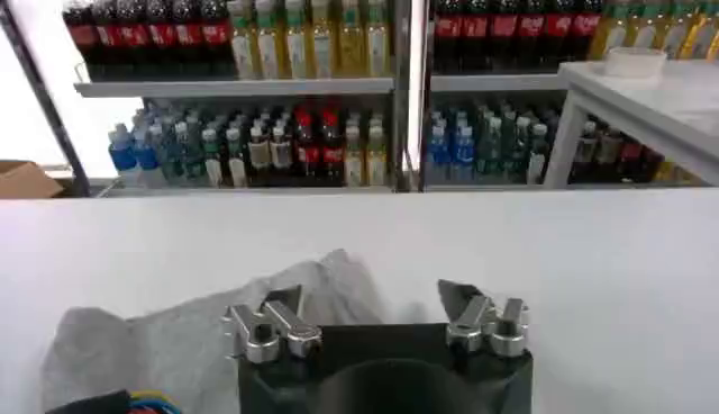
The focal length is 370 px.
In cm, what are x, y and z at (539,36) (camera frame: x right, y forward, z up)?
(46.2, 96.8, 46.5)

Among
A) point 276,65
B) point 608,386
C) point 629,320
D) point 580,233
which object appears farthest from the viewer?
point 276,65

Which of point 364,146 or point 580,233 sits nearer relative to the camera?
point 580,233

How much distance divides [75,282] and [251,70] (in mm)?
891

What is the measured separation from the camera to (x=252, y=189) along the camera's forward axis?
1.142 m

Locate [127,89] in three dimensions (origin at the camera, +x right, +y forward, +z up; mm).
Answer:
(-655, 1020, 344)

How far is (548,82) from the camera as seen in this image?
38.89 inches

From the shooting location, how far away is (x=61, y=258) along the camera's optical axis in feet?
0.892

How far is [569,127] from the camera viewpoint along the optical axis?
880 mm

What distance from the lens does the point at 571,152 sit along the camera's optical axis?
0.914 m

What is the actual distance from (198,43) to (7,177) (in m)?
1.309

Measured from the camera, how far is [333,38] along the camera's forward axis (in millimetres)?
978

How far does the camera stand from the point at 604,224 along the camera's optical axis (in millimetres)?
300

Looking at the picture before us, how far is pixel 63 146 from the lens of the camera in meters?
1.019

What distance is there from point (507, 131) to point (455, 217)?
0.880m

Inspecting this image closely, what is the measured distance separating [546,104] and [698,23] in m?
0.389

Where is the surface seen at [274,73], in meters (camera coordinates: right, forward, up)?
(-0.245, 1.015, 0.383)

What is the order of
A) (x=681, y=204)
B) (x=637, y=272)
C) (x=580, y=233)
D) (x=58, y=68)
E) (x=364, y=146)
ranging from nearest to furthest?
1. (x=637, y=272)
2. (x=580, y=233)
3. (x=681, y=204)
4. (x=364, y=146)
5. (x=58, y=68)

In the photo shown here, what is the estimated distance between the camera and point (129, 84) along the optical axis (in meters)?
1.008

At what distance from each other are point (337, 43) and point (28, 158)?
190.1 cm

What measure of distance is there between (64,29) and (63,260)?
73.57 inches

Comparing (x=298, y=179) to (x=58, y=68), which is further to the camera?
(x=58, y=68)

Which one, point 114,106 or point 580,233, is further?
point 114,106
